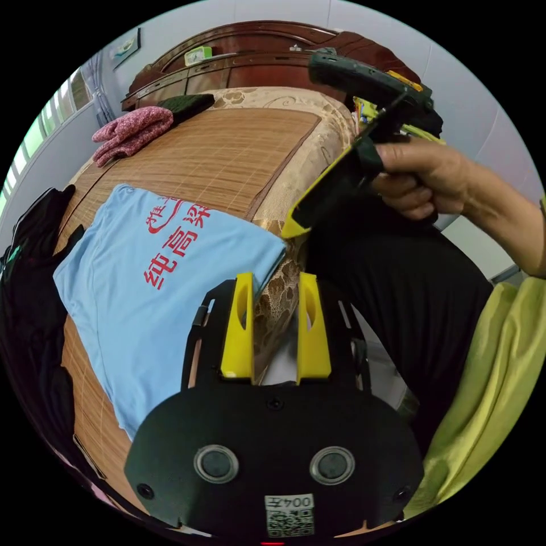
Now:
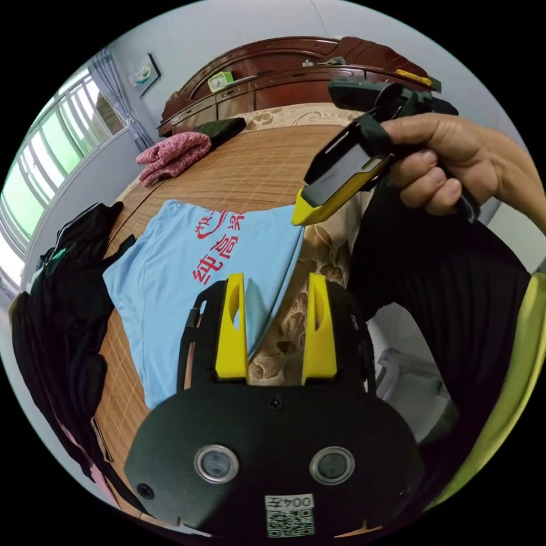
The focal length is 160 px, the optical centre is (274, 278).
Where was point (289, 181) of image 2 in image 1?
[253, 168]
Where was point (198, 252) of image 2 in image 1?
[149, 249]
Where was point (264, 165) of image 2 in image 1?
[227, 148]
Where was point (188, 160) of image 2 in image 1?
[146, 137]
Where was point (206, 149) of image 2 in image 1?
[167, 126]
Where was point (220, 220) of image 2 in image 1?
[175, 210]
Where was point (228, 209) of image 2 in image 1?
[183, 196]
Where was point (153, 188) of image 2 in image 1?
[106, 169]
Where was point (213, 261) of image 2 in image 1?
[166, 260]
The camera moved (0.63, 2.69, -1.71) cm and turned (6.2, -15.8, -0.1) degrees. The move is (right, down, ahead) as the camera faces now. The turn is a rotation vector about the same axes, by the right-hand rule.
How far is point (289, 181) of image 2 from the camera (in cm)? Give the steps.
Same point in image 1: (253, 168)
Lens distortion: too large to triangulate
Depth by eye ≈ 35.5 cm
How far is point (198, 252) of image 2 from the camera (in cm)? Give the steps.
Same point in image 1: (149, 249)
Lens distortion: too large to triangulate
Depth by eye ≈ 28.5 cm
